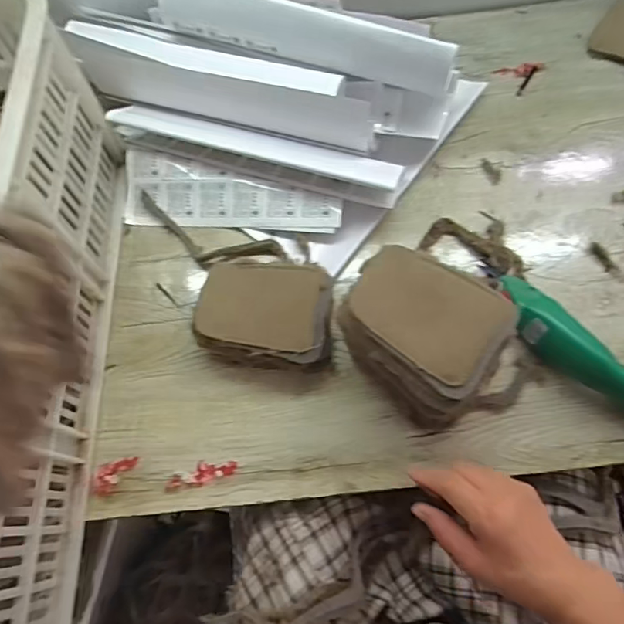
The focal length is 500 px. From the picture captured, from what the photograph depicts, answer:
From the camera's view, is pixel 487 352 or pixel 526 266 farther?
pixel 526 266

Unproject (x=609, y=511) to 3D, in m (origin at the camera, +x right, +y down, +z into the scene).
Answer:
(0.291, 0.195, 0.467)

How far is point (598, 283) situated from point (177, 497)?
484 mm

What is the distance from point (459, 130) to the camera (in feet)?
2.007

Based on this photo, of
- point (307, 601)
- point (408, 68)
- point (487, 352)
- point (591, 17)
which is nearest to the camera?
point (487, 352)

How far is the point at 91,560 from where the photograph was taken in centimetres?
78.6

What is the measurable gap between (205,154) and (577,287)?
17.85 inches

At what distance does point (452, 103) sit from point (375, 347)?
0.363 m

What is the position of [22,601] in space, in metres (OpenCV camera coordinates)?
(-0.217, 0.217, 0.378)

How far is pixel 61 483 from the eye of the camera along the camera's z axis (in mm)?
457

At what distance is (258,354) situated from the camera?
0.472 m

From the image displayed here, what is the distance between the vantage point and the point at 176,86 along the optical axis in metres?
0.607

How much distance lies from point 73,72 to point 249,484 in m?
0.442

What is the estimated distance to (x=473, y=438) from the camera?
1.532 feet

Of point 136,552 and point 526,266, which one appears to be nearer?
point 526,266

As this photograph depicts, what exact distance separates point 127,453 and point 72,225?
23.1 centimetres

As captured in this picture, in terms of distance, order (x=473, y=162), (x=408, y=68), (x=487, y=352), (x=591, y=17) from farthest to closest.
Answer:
1. (x=591, y=17)
2. (x=473, y=162)
3. (x=408, y=68)
4. (x=487, y=352)

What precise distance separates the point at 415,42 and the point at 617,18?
0.343 m

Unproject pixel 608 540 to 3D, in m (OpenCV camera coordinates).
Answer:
(0.292, 0.225, 0.469)

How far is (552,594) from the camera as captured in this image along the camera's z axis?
0.337m

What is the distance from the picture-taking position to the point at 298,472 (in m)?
0.463

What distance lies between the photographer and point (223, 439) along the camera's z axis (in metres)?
0.485

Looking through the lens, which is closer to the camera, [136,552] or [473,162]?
[473,162]
